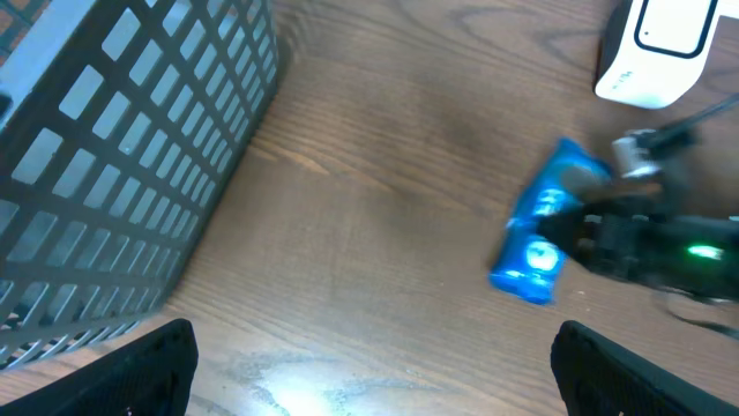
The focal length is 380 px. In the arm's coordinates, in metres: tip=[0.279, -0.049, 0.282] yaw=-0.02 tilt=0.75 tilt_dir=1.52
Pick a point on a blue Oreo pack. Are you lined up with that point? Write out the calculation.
Blue Oreo pack: at (524, 273)
Where the gripper would land if lowered vertically: (360, 326)
Gap right in the picture ≈ 0.152 m
Gap up in the picture ≈ 0.050 m
Picture right, in the arm's axes = (cos(yaw), sin(yaw)) = (cos(-0.02), sin(-0.02)) = (1.000, -0.020)
Picture up, in the arm's axes = (-sin(yaw), cos(yaw)) = (0.020, 1.000)
Move = gap right × picture right + gap up × picture up = 0.152 × (1.000, -0.020) + 0.050 × (0.020, 1.000) = (0.153, 0.047) m
Goal = tip + move = (0.279, -0.049) + (0.153, 0.047) = (0.432, -0.002) m
Length of the move = √(0.153² + 0.047²) = 0.160 m
Lined up (within 0.02 m)? 0.160 ≥ 0.02, so no
